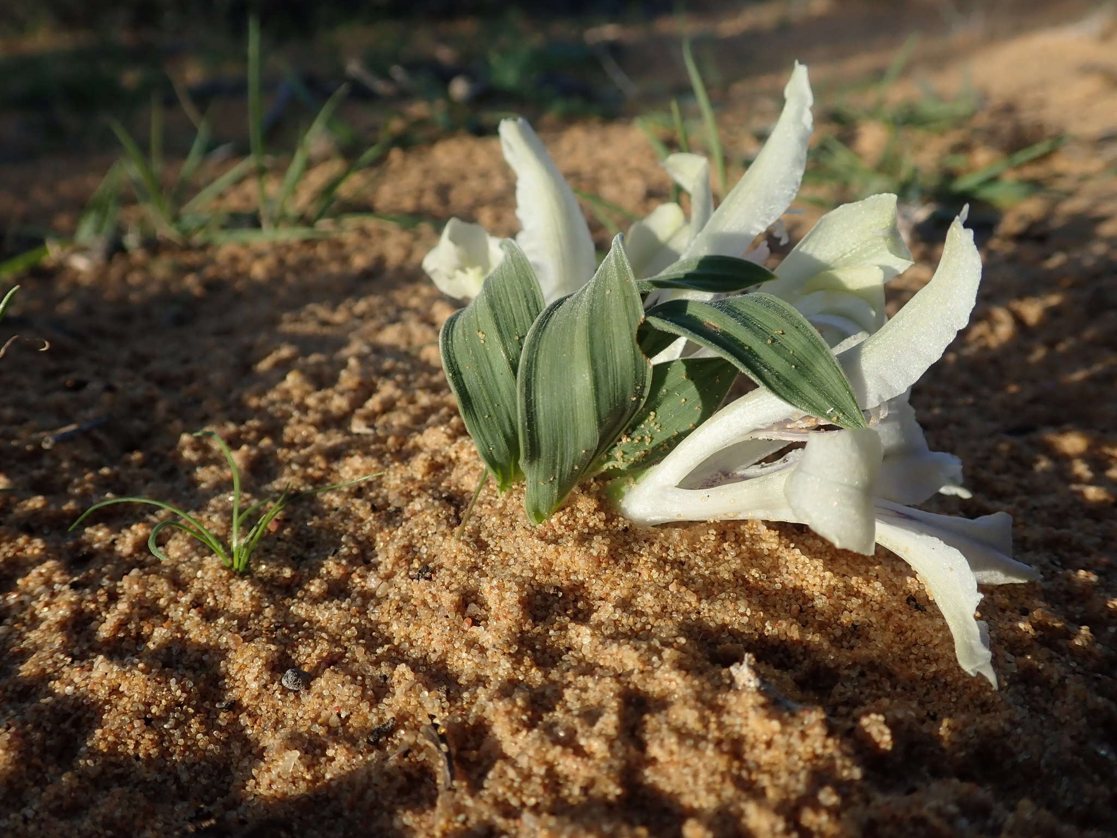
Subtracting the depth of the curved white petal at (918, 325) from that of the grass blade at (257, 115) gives 16.4 cm.
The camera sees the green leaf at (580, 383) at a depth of 17.3 cm.
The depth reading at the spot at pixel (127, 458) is 23.1 cm.
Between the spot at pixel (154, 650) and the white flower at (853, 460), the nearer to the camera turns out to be the white flower at (853, 460).
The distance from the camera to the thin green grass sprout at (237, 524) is 19.4 cm.
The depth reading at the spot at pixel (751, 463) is 18.8 cm.
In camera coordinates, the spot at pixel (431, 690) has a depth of 16.9 cm.
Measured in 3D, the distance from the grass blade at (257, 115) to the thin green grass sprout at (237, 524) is 17.4 cm.
